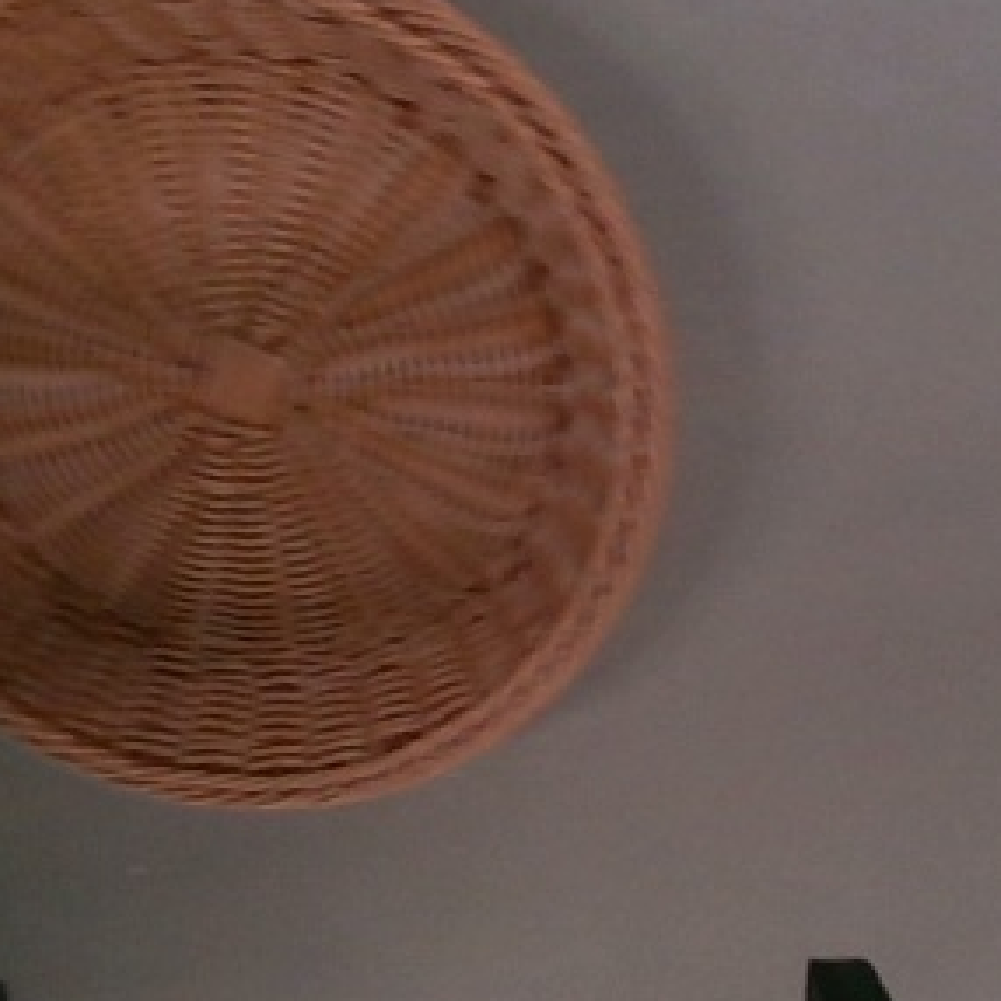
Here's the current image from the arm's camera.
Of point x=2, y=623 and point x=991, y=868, point x=2, y=623 is higher.
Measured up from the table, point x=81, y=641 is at 3 centimeters.
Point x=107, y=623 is 2 centimeters above the table.
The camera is 48 centimeters above the table.
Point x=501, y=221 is 2 centimeters above the table.
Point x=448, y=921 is 0 centimeters above the table.
